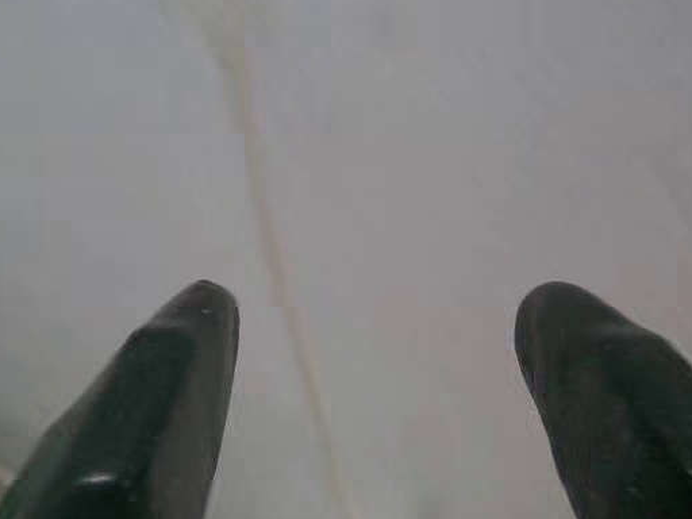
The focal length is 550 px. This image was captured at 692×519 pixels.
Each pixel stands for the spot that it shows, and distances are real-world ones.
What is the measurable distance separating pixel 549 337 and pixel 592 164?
102mm

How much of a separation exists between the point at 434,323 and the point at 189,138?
5.19 inches

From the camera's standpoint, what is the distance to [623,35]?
0.149 m

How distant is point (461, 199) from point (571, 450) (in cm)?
12.7

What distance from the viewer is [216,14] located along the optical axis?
19.4cm

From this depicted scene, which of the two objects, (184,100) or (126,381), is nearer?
(126,381)

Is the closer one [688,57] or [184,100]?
[688,57]

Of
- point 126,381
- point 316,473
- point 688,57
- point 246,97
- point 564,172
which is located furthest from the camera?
point 316,473

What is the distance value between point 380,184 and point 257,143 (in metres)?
0.054

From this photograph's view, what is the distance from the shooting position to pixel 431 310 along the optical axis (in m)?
0.234

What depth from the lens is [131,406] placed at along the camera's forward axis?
0.061 meters

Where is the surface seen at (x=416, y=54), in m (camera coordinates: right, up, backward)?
(0.022, 0.064, -0.174)

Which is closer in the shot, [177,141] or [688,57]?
[688,57]

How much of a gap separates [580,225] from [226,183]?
0.145 meters

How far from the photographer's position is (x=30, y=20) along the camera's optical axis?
23.5 cm

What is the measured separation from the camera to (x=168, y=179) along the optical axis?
10.17 inches

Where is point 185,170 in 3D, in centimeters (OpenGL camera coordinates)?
(-7.3, 4.0, -24.9)

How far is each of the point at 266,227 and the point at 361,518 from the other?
0.788 feet

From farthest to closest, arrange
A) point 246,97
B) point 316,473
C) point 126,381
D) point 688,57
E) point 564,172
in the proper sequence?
point 316,473
point 246,97
point 564,172
point 688,57
point 126,381

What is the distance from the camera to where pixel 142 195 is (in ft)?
0.899

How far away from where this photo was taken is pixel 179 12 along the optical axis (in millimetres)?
201

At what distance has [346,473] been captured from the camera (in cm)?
35.0

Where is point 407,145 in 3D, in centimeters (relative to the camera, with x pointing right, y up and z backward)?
(2.1, 4.0, -19.4)
